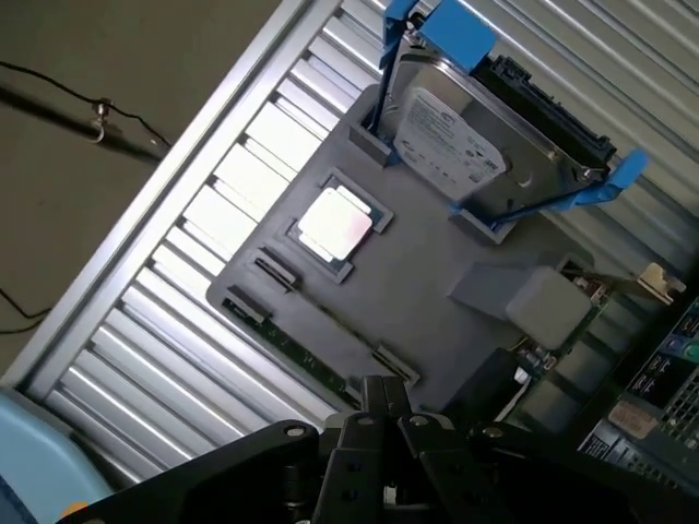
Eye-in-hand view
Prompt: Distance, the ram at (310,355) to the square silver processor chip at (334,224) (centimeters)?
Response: Roughly 9.8 cm in a straight line.

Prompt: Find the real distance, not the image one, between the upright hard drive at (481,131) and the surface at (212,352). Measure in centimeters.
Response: About 25.1 cm.

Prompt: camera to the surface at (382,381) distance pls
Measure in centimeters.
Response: Roughly 14.7 cm.

